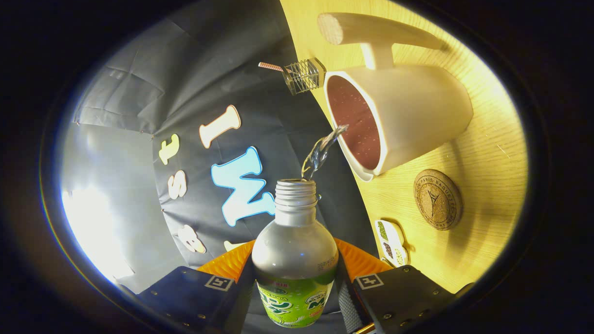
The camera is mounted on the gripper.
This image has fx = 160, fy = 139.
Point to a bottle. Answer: column 295, row 268
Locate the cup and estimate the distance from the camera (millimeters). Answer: column 407, row 116, 54 millimetres
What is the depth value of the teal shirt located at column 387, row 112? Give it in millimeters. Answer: No teal shirt in view
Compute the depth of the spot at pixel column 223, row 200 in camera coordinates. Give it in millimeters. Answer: About 666 millimetres
